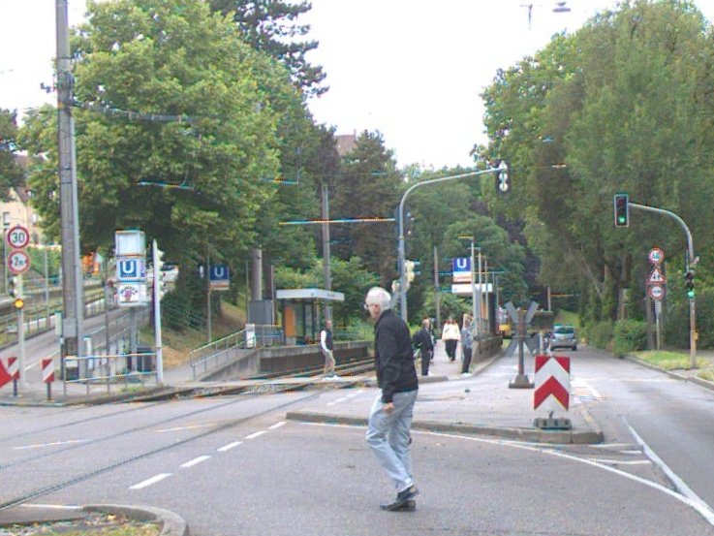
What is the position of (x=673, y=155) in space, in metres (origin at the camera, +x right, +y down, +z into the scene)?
(13.45, -4.58, 65.78)

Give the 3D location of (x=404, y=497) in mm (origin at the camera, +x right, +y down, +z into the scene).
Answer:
(394, 1825, 13080)

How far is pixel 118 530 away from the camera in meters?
11.3

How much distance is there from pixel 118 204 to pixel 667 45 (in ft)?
102

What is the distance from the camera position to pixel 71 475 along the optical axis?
1722 centimetres

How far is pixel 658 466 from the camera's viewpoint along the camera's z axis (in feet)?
56.8

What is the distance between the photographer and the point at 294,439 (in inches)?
858

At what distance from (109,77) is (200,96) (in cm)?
327

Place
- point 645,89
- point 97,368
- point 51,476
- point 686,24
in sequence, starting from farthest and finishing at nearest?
point 686,24, point 645,89, point 97,368, point 51,476

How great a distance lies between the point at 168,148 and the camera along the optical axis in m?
58.7

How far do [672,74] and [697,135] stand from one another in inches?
133

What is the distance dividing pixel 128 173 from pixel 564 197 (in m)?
24.8

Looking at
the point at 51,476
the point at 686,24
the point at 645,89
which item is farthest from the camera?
the point at 686,24

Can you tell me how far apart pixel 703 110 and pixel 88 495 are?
56.6 meters

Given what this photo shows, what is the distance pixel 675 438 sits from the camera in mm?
21848

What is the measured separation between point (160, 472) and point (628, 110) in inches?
2108

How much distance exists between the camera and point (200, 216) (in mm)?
58933

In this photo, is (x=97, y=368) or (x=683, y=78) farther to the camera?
(x=683, y=78)

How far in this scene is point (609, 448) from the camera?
65.2 ft

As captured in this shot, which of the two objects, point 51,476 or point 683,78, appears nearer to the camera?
point 51,476

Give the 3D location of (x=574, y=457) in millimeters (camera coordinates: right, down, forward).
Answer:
(2552, 2140, 18307)

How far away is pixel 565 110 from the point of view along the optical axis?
7583cm
